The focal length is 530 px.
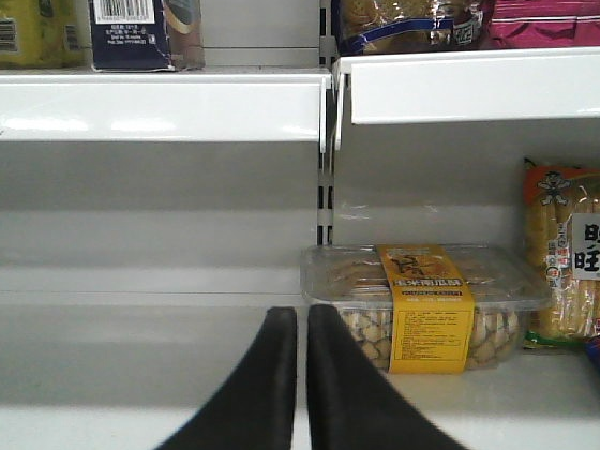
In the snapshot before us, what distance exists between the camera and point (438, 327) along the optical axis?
493 mm

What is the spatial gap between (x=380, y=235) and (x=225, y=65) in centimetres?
26.6

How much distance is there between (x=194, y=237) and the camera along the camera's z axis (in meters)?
0.65

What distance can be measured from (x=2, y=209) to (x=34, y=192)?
0.160 ft

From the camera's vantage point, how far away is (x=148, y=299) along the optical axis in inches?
26.62

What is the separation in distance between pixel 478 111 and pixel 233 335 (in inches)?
17.40

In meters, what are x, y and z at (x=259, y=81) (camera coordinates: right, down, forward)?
(-0.020, -0.070, 0.256)

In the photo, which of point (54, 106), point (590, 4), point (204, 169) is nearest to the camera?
point (54, 106)

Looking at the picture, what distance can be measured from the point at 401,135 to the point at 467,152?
77 mm

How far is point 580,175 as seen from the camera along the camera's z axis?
22.10 inches

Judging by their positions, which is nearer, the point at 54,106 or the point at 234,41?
the point at 54,106

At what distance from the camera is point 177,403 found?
0.49 meters

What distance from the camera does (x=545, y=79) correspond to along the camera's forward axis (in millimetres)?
237

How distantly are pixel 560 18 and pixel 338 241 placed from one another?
0.37m

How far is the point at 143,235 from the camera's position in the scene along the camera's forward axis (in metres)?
0.65

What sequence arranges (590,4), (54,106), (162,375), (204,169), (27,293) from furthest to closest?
(27,293), (204,169), (162,375), (590,4), (54,106)

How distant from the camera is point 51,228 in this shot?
656mm

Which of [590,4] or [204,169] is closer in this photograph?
[590,4]

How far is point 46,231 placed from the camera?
658 mm

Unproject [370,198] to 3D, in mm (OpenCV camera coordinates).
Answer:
(82, -31, 623)

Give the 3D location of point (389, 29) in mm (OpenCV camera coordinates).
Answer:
(79, -173, 465)

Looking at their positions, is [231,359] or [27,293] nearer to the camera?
[231,359]

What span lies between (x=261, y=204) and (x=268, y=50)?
0.575ft
